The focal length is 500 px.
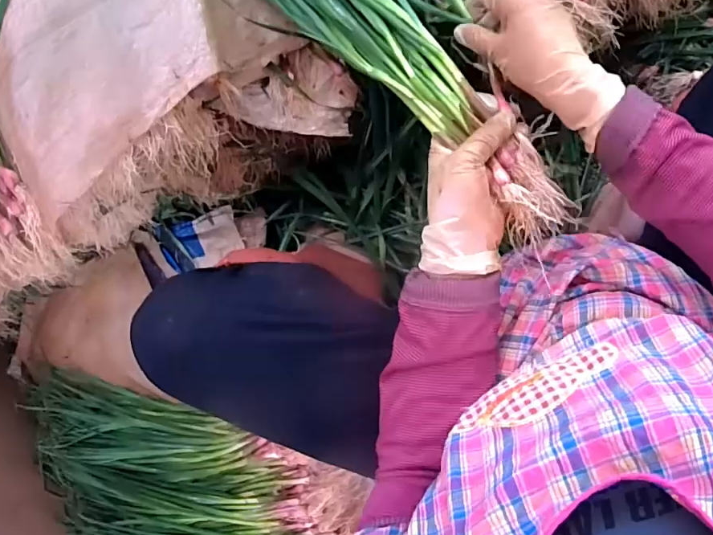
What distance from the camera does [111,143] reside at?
412 millimetres

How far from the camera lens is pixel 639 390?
250mm

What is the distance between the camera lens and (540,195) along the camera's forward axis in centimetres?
38.7

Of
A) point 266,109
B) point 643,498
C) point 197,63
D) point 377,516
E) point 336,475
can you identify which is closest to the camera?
point 643,498

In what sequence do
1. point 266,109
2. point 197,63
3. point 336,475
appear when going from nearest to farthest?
point 197,63 → point 266,109 → point 336,475

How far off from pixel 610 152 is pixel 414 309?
0.639 feet

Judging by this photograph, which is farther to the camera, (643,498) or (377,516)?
(377,516)

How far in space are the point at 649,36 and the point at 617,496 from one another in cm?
62.8

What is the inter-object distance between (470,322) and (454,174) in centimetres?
11.6

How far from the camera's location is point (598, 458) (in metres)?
0.234

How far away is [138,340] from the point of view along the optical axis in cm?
38.4

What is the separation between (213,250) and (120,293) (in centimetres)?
18.3

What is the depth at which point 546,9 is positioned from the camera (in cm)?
31.8

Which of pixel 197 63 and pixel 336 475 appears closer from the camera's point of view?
pixel 197 63

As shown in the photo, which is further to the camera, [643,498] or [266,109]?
[266,109]

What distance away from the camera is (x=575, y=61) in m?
0.320

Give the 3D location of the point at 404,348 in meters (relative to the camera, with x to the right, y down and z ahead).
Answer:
(0.038, 0.067, 0.399)

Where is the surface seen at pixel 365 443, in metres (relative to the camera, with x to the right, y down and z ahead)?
(0.005, 0.157, 0.421)

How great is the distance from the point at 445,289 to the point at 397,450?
0.481 feet

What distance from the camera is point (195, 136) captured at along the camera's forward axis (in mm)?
479

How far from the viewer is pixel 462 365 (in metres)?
0.377

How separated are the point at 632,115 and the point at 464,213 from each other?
14.9 cm

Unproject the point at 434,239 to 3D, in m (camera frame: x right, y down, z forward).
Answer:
(0.060, -0.022, 0.377)
